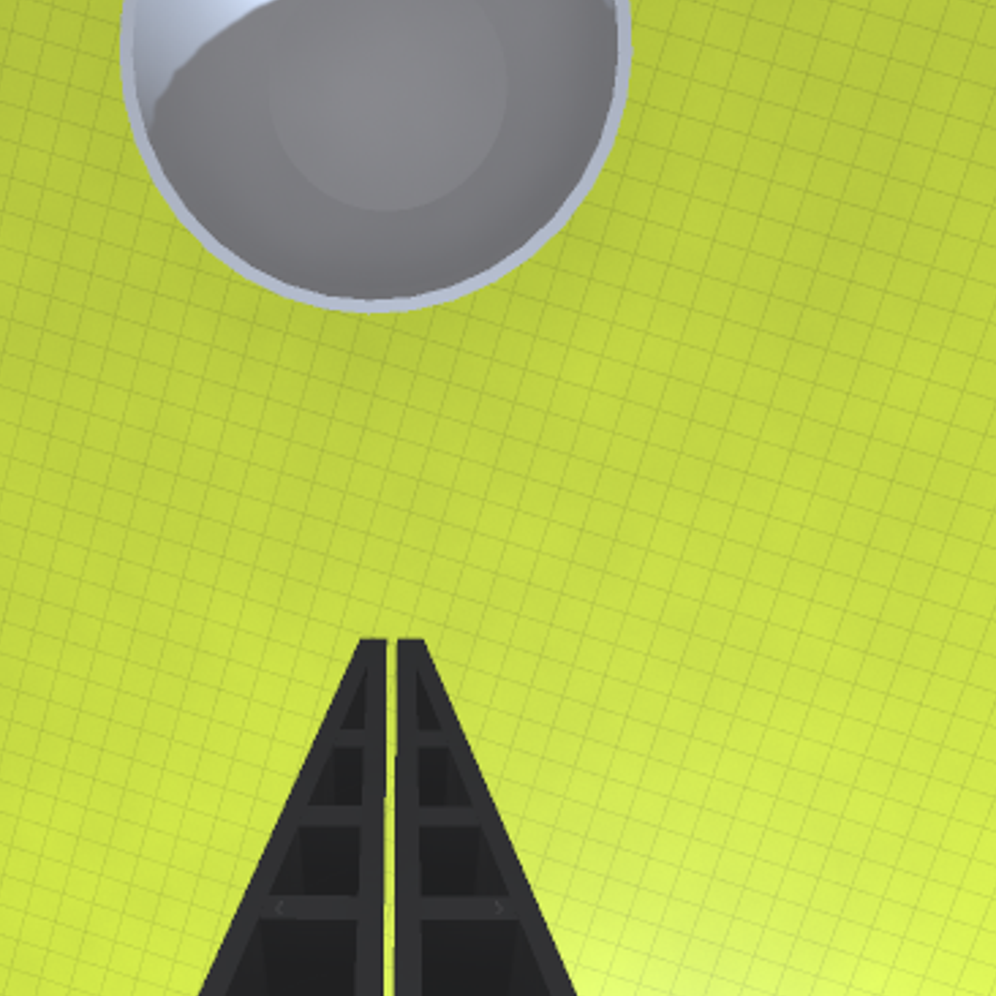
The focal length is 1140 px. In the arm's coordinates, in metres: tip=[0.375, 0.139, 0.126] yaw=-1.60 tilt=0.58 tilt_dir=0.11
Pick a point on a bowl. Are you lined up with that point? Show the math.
Bowl: pixel (376, 58)
Spot straight below the gripper: (451, 480)
Gap right in the image ≈ -0.021 m
Gap up in the image ≈ 0.107 m
Image right, in the arm's axes = (cos(yaw), sin(yaw)) = (cos(-1.60), sin(-1.60)) = (-0.029, -1.000)
Image up, in the arm's axes = (-sin(yaw), cos(yaw)) = (1.000, -0.029)
Move = gap right × image right + gap up × image up = -0.021 × (-0.029, -1.000) + 0.107 × (1.000, -0.029) = (0.108, 0.018) m
Goal = tip + move = (0.375, 0.139) + (0.108, 0.018) = (0.483, 0.157) m
Length of the move = √(0.108² + 0.018²) = 0.109 m
Lined up (within 0.02 m)? 0.109 ≥ 0.02, so no
